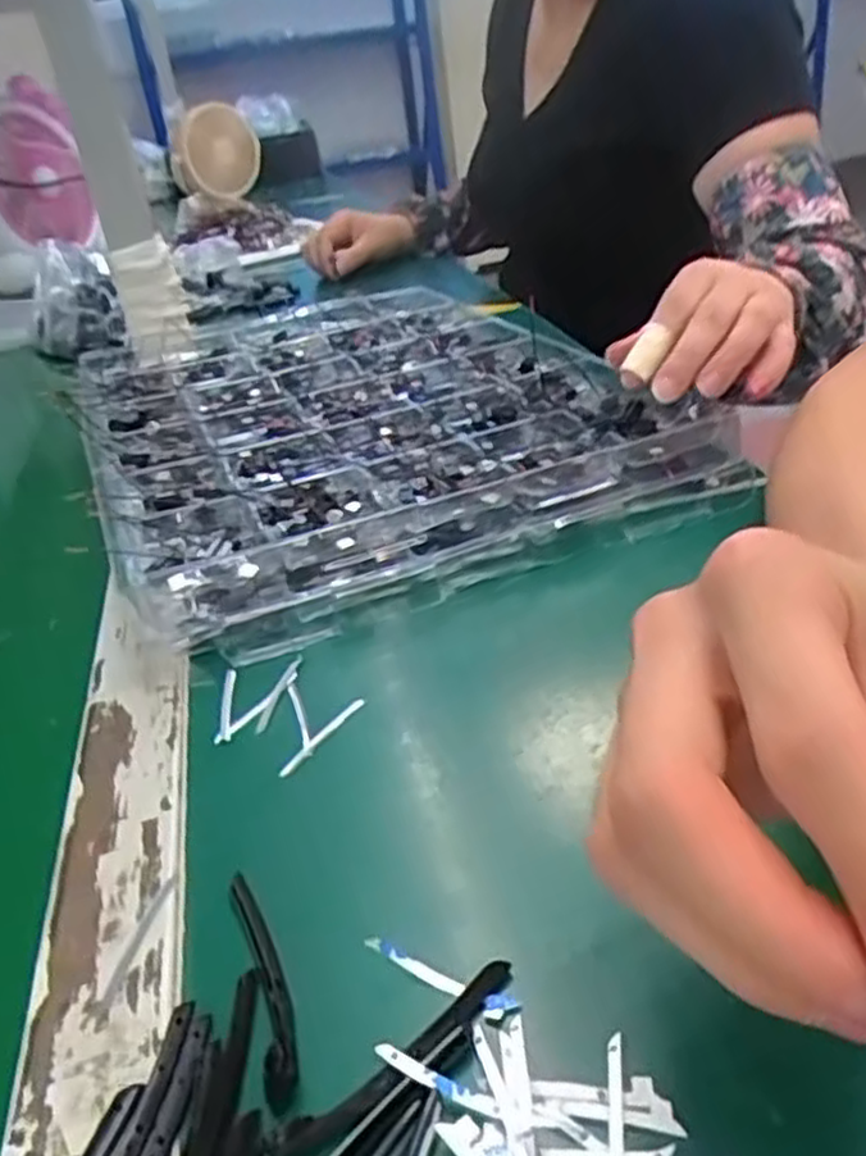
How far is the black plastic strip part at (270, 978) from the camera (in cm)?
24.1
